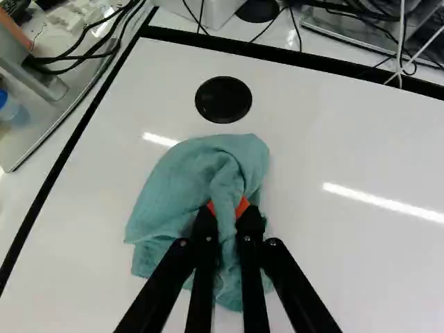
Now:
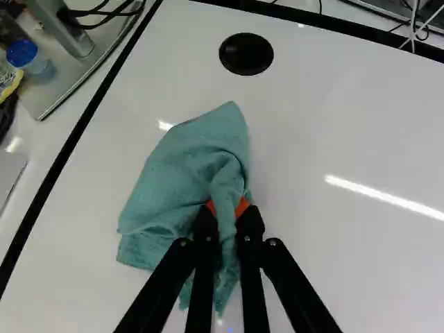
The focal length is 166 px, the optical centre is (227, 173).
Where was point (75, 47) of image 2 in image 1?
[47, 92]
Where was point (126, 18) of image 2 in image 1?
[100, 59]
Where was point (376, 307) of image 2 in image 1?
out of view
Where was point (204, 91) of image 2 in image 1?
[179, 143]
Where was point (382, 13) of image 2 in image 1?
[366, 47]
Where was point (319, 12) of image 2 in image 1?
[299, 50]
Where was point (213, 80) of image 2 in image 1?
[188, 130]
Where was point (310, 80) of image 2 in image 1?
[291, 127]
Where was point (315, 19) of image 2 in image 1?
[295, 57]
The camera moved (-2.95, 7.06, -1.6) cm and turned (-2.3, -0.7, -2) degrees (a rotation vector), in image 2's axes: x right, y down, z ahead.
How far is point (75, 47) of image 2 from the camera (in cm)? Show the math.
Match in image 1: (47, 92)
Lens distortion: too large to triangulate
Depth ≈ 30.7 cm
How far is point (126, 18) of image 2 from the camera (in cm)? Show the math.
Match in image 1: (100, 59)
Lens distortion: too large to triangulate
Depth ≈ 34.8 cm
